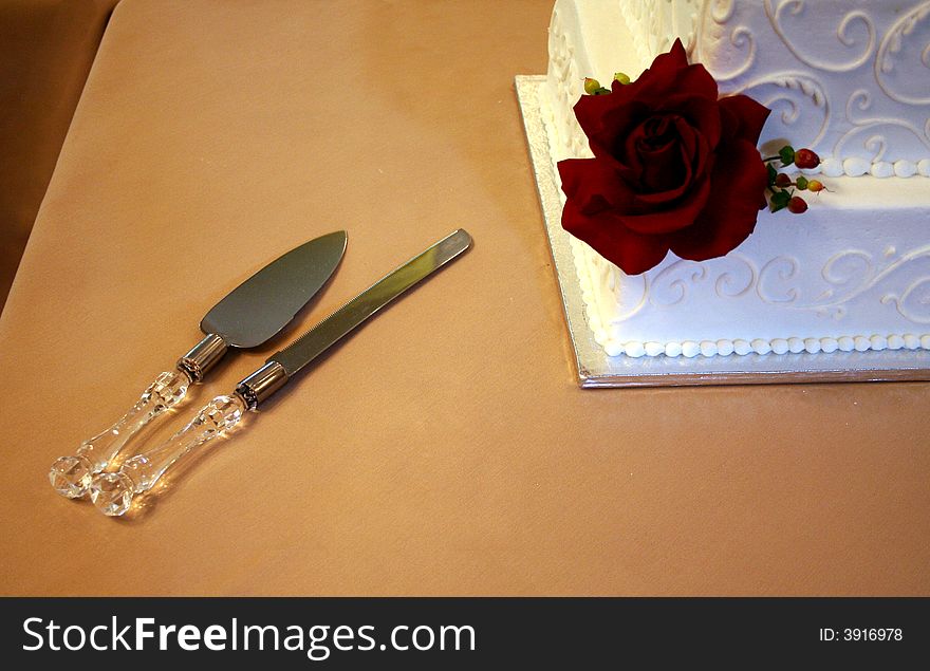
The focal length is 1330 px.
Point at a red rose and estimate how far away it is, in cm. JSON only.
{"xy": [666, 167], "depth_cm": 74.1}
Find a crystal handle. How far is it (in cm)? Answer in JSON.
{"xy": [163, 455], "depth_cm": 79.4}
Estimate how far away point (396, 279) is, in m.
0.89
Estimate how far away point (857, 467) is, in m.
0.82
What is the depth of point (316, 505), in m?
0.79
